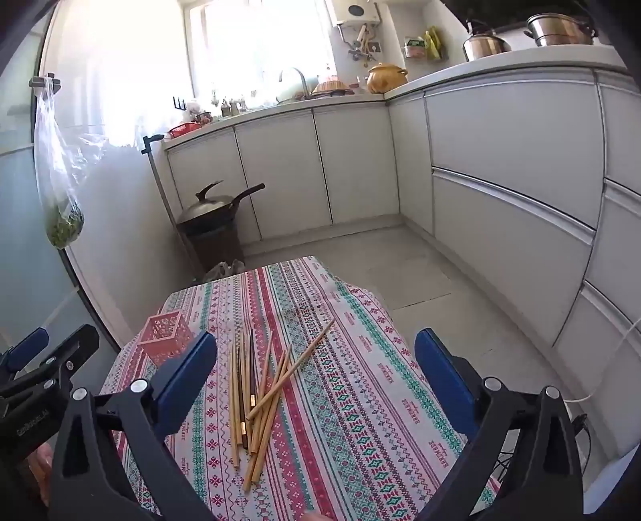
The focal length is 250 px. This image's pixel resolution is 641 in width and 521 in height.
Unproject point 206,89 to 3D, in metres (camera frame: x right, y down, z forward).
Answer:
(-0.857, -1.380, 1.430)

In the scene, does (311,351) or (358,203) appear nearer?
(311,351)

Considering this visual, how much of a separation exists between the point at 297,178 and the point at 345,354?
105.3 centimetres

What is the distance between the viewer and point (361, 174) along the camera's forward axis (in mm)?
1249

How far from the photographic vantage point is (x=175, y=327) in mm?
367

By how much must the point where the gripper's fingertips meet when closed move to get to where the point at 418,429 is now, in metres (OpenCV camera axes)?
(0.124, 0.164, 0.106)

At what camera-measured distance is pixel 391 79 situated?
93.5 centimetres

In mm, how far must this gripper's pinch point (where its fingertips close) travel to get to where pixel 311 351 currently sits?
281

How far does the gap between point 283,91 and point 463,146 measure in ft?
4.04

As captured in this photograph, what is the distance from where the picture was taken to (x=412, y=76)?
1.15 m

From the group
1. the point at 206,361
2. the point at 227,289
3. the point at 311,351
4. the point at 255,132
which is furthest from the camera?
the point at 255,132

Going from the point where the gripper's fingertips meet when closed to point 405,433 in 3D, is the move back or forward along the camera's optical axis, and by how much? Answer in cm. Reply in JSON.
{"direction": "forward", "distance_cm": 10.5}

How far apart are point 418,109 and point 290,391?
1046mm

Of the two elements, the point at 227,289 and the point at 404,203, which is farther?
the point at 404,203

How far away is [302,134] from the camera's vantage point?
3.685 ft

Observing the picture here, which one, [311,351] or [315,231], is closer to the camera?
[311,351]

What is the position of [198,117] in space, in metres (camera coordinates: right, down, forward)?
(-0.870, -1.098, 1.441)

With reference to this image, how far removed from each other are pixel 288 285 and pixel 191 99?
1.77m

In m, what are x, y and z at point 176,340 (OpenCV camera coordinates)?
(-0.235, 0.125, 0.355)

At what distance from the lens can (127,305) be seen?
686 mm

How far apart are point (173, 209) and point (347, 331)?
116.6 cm

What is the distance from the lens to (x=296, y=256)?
1315 millimetres

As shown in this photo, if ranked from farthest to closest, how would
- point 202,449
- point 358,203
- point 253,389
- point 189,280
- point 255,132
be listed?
point 358,203 → point 189,280 → point 255,132 → point 253,389 → point 202,449

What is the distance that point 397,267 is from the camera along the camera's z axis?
1.05 m

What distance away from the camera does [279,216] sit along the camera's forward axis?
1.32 meters

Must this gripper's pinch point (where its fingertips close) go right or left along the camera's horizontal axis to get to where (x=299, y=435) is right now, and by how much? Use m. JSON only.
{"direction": "left", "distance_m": 0.023}

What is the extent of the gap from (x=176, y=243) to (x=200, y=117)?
3.406 ft
